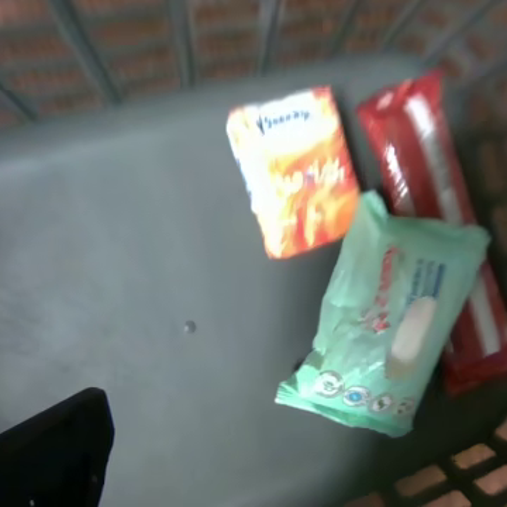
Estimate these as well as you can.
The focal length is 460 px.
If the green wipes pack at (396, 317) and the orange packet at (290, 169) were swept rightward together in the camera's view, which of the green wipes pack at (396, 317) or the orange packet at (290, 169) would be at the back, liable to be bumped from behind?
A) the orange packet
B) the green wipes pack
A
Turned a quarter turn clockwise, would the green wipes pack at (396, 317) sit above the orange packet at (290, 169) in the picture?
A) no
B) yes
A
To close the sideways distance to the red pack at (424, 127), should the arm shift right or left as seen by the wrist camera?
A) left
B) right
B
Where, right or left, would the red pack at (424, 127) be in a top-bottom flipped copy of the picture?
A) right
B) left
A
